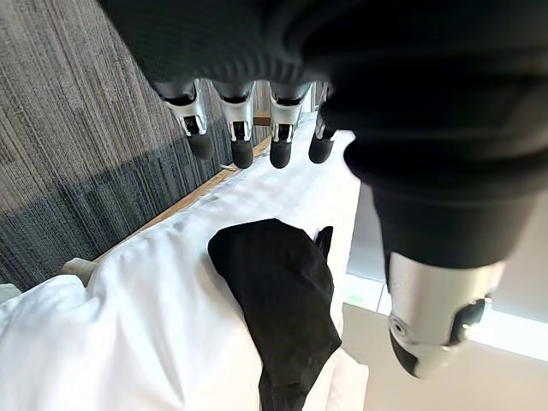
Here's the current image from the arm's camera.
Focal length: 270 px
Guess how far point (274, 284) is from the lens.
39.5 centimetres
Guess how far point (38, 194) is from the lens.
58.7 centimetres
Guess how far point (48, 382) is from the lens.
23.3 centimetres
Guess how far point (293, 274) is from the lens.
42.2 centimetres
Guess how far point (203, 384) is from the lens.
29.0 centimetres
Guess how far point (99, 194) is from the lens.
71.1 centimetres
